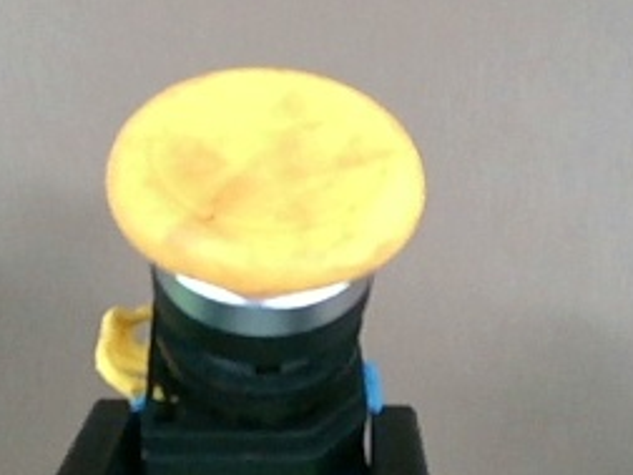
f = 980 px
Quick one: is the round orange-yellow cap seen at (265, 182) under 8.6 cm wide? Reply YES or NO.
YES
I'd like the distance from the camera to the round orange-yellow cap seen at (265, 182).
Somewhere near 11.4 cm.
